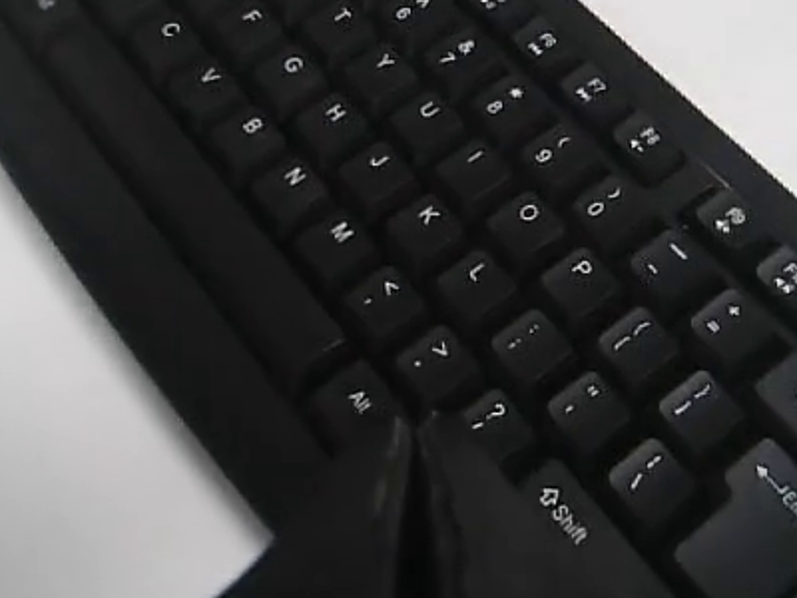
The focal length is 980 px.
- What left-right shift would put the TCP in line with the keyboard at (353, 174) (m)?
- Around 0.01 m to the left.
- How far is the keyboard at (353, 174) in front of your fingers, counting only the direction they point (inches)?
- That'd be 5 in.
